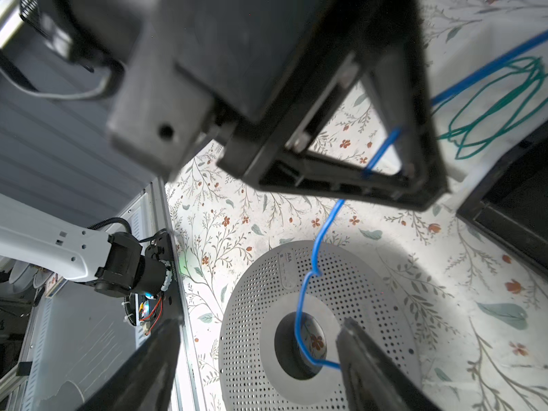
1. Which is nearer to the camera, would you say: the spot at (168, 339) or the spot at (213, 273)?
The spot at (168, 339).
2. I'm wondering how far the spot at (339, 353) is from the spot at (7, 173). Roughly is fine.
Approx. 74 cm.
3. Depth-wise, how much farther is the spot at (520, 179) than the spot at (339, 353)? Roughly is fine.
Approx. 15 cm.
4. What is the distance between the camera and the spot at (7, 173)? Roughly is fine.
Approx. 47 cm.
